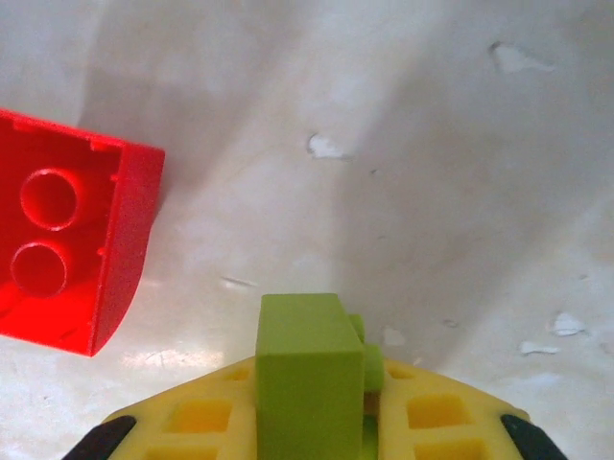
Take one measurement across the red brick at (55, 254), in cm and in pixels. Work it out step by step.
True span ≈ 4.7 cm
Opposite edges: (35, 343), (85, 131)
Span in the image = √((85 − 35)² + (343 − 131)²) = 218 px
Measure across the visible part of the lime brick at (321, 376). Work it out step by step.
True span ≈ 1.9 cm
Opposite edges: (255, 376), (365, 376)
Span in the image = 365 − 255 = 110 px
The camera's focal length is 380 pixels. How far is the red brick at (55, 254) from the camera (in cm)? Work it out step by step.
Distance = focal length × true span / span in the image = 380 × 4.7 / 218 = 8.2 cm
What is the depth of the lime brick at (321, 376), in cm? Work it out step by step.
Distance = focal length × true span / span in the image = 380 × 1.9 / 110 = 6.6 cm
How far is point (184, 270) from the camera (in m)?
0.10
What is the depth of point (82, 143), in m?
0.08
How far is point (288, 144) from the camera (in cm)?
9.8
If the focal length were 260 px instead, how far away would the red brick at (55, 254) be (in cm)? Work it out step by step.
Distance = focal length × true span / span in the image = 260 × 4.7 / 218 = 5.6 cm
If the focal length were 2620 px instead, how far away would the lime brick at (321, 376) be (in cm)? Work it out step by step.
Distance = focal length × true span / span in the image = 2620 × 1.9 / 110 = 45.3 cm
